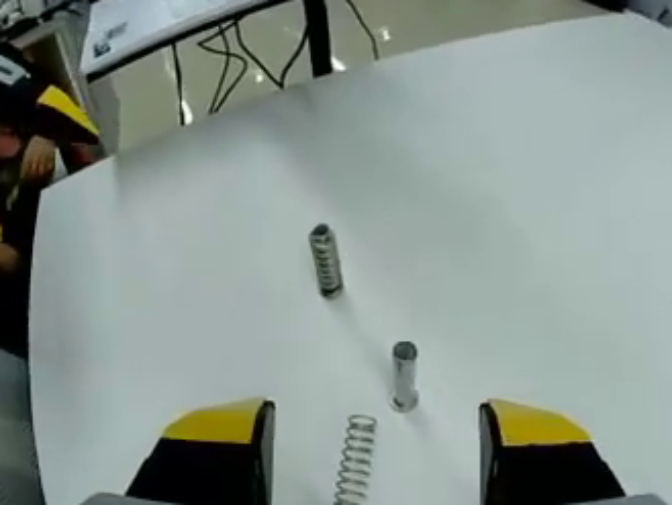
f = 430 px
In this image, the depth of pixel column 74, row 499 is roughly eight inches.
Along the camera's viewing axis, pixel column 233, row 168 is sixteen inches out.
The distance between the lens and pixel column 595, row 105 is seventeen inches.
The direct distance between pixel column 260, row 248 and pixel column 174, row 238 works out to three inches.
